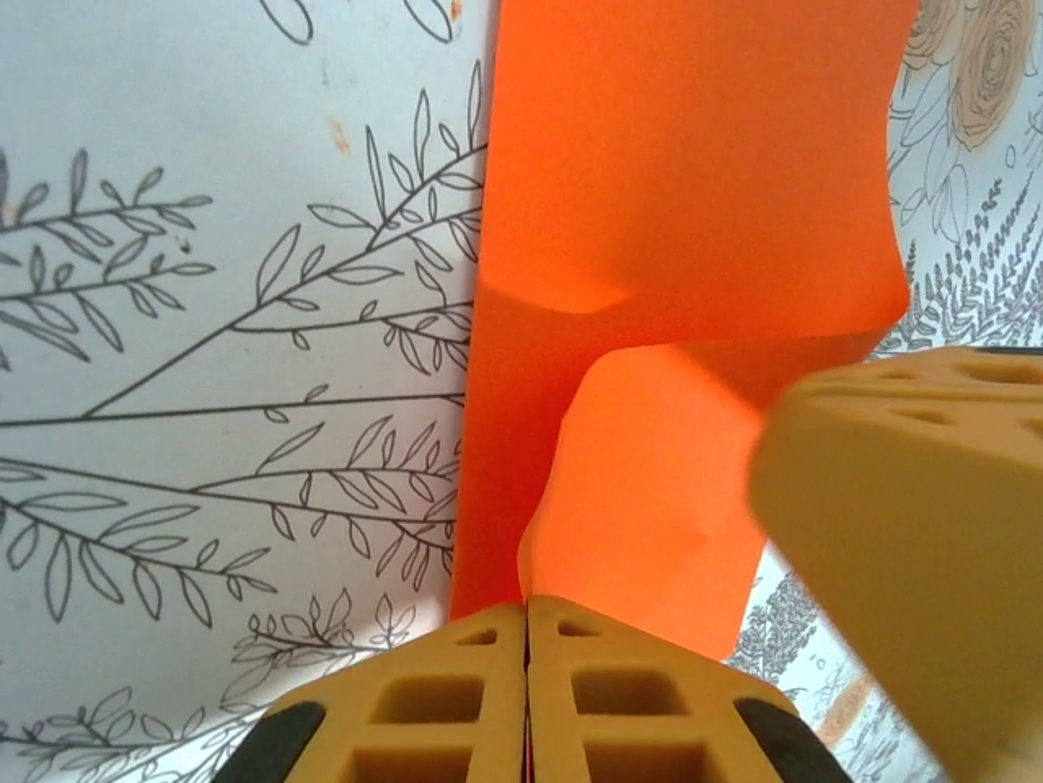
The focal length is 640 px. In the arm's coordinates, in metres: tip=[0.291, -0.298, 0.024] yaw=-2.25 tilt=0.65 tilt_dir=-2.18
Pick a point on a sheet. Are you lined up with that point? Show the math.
Sheet: at (701, 196)
Spot straight below the gripper: (479, 585)
Gap right in the picture ≈ 0.046 m
Gap up in the picture ≈ 0.056 m
Picture right, in the arm's axes = (cos(yaw), sin(yaw)) = (cos(-2.25), sin(-2.25)) = (-0.628, -0.778)
Picture up, in the arm's axes = (-sin(yaw), cos(yaw)) = (0.778, -0.628)
Move = gap right * picture right + gap up * picture up = 0.046 * (-0.628, -0.778) + 0.056 * (0.778, -0.628) = (0.015, -0.071) m
Target = tip + move = (0.291, -0.298) + (0.015, -0.071) = (0.306, -0.369) m
Length of the move = sqrt(0.015^2 + (-0.071)^2) = 0.073 m
Lined up (within 0.02 m)? 0.073 >= 0.02, so no
